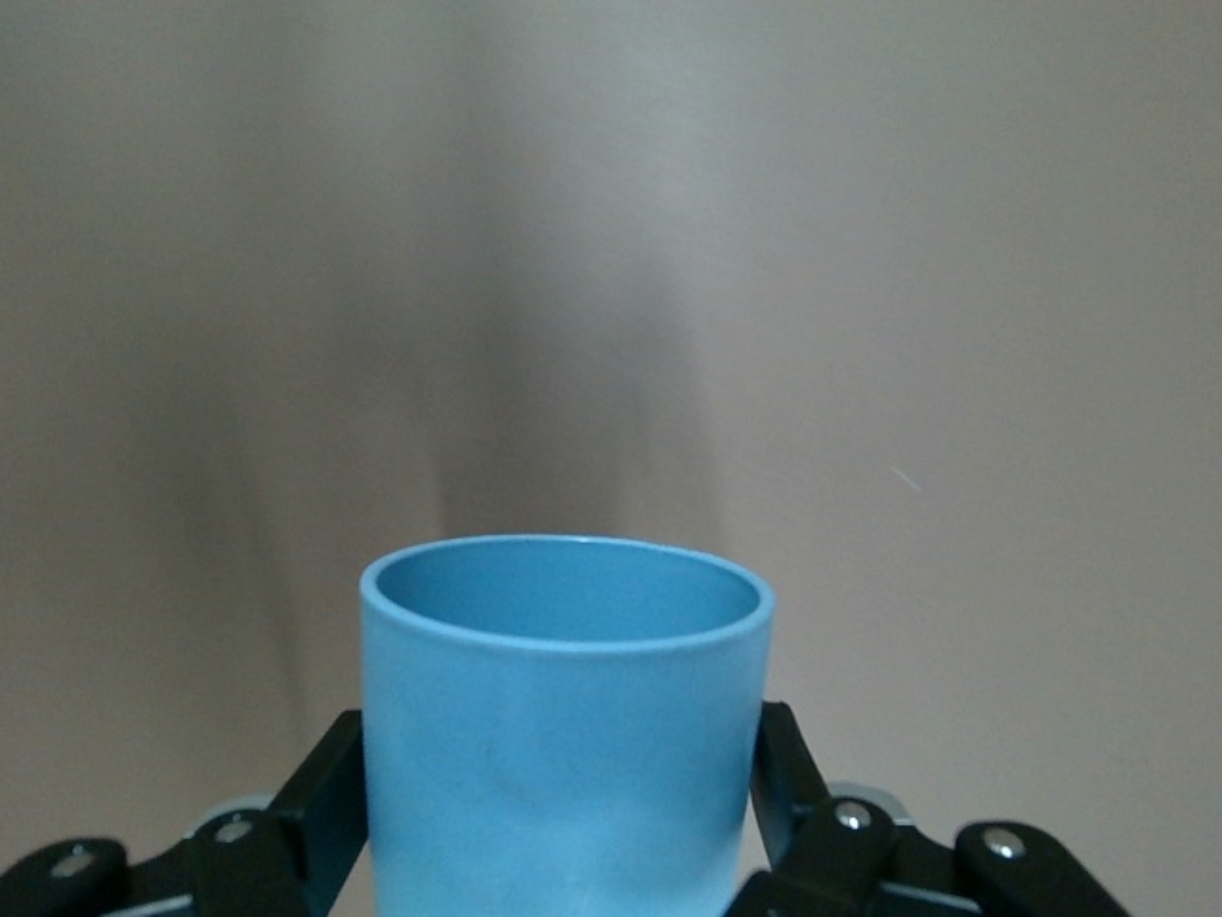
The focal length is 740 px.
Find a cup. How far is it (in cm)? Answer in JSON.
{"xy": [566, 682], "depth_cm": 11.2}
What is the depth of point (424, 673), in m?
0.12
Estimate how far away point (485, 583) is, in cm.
17.6
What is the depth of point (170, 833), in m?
0.28
